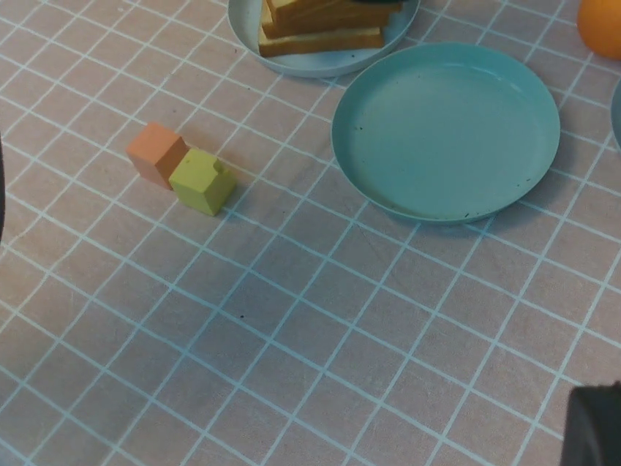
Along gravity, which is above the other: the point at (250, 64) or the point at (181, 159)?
The point at (181, 159).
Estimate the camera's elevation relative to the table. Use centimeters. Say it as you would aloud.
Forty-five centimetres.
